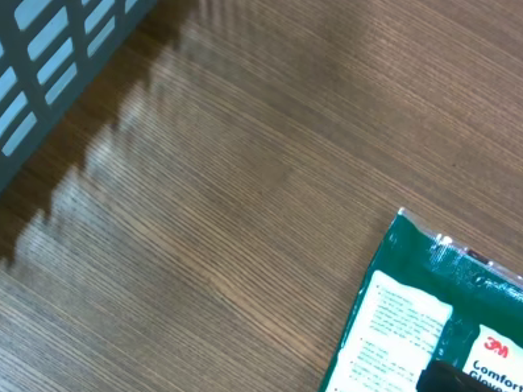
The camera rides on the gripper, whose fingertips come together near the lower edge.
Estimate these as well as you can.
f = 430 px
<question>Should the jaws be shifted right to match up with the dark green package? Yes or no?</question>
<answer>yes</answer>
<question>How much approach distance remains between the fingertips and the dark green package?</question>
<answer>14.9 cm</answer>
